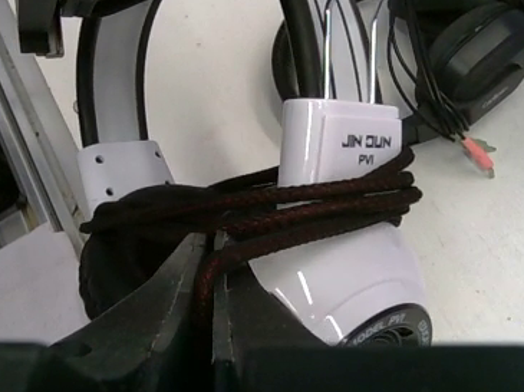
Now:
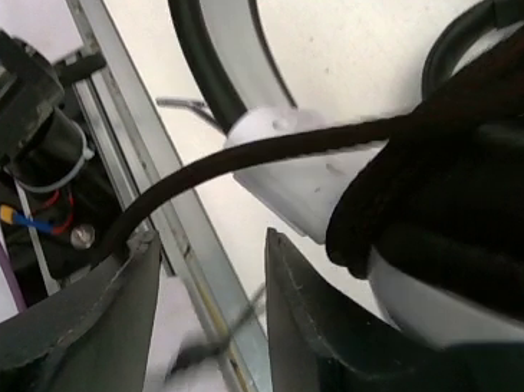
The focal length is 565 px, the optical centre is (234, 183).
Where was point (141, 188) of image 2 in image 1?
[33, 155]
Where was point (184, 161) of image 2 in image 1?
[71, 131]
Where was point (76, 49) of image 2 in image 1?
out of view
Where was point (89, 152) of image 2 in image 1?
out of view
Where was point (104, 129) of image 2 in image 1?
out of view
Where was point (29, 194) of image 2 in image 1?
out of view
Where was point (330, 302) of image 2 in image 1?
on the gripper
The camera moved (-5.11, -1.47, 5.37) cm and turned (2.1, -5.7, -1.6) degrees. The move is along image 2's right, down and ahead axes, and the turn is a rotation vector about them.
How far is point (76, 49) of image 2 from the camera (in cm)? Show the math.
In image 1: out of view, so can't triangulate
Depth ≈ 52.3 cm
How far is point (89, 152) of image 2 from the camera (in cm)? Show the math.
In image 1: out of view, so can't triangulate
Depth ≈ 44.2 cm
